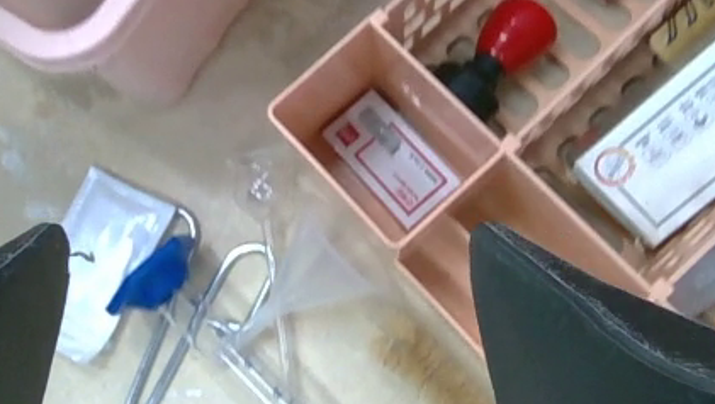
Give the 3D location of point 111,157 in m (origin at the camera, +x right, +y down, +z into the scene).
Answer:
(-0.142, -0.026, 0.413)

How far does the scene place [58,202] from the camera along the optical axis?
0.41 meters

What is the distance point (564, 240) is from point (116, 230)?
0.23 meters

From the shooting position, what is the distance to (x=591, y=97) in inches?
15.68

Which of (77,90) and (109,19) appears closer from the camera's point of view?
(109,19)

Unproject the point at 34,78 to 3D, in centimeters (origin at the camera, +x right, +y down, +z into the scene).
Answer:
(-19.6, -7.4, 42.4)

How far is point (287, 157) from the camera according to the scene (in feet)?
1.34

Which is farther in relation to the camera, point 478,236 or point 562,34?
point 562,34

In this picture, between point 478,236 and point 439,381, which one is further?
point 439,381

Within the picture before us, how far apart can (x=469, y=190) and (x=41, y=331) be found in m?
0.23

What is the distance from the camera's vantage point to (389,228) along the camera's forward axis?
38.5cm

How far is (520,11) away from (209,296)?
219 millimetres

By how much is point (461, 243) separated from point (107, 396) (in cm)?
20.4

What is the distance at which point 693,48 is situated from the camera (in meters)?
0.36

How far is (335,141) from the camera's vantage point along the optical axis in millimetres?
389

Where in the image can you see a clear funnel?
(316, 270)

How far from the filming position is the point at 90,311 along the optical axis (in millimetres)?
394

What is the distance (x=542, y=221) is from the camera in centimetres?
33.6

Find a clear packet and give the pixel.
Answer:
[111,235]
